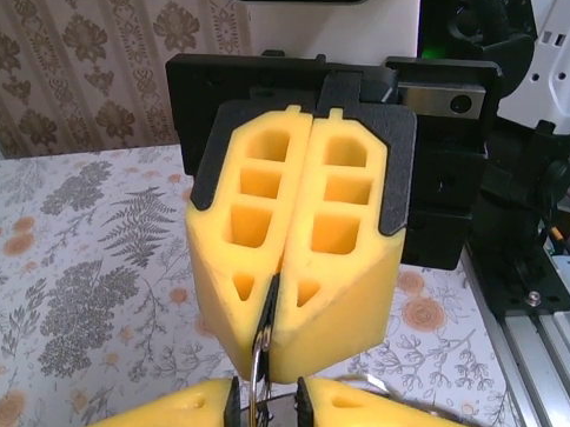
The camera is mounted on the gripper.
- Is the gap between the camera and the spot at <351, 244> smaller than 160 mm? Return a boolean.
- true
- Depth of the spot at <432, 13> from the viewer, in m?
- about 0.222 m
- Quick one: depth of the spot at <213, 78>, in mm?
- about 143 mm
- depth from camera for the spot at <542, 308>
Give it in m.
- about 0.423 m
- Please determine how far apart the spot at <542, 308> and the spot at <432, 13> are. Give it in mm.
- about 317 mm
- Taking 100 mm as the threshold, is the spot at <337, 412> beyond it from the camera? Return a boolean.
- false
